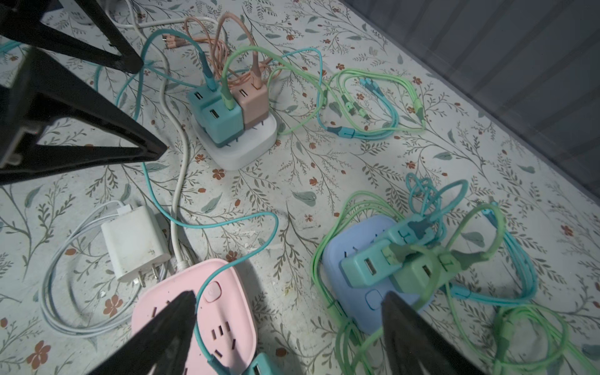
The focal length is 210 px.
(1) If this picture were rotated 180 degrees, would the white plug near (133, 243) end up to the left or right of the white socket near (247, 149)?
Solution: Right.
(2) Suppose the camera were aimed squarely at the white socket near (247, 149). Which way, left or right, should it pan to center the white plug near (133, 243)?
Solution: Left.
